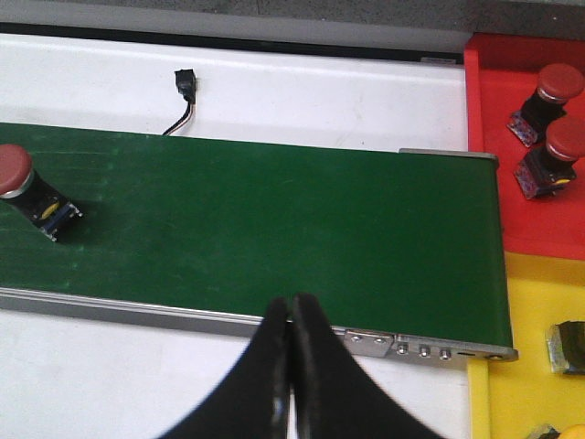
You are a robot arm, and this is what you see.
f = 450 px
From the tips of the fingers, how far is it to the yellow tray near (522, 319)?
Approx. 31.7 centimetres.
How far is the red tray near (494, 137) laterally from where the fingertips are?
Right: 19.8 centimetres.
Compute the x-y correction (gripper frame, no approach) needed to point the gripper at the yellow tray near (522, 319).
Right: 18.4 centimetres, then down: 14.2 centimetres.
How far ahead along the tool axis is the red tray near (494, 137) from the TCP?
Approx. 35.2 centimetres.
